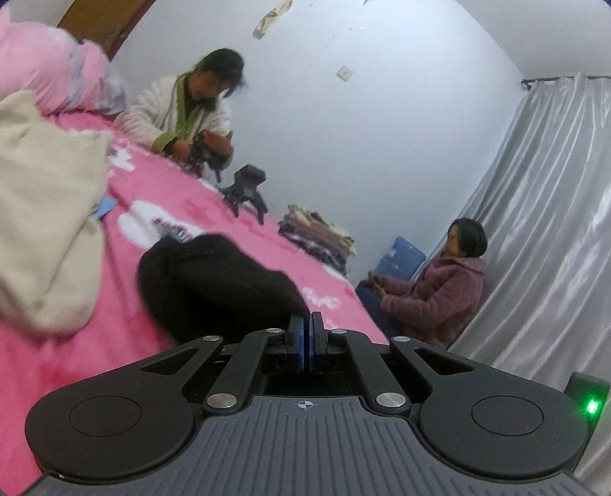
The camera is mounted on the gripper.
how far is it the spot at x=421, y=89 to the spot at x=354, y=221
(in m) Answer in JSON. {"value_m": 1.02}
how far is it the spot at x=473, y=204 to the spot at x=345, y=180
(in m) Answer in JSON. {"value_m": 0.87}
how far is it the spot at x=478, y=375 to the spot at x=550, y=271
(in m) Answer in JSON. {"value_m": 1.41}
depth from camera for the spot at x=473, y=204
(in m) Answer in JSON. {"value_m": 1.64}
